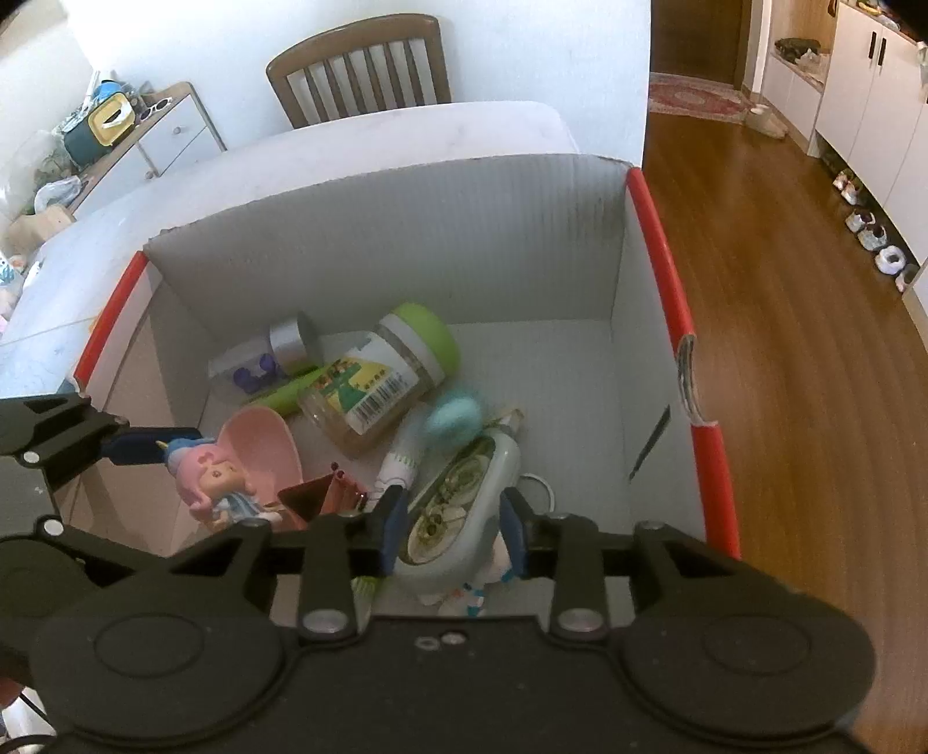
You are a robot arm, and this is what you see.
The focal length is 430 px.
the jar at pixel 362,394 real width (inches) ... 1.6
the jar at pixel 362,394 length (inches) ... 3.1
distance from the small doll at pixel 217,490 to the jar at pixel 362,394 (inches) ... 3.2
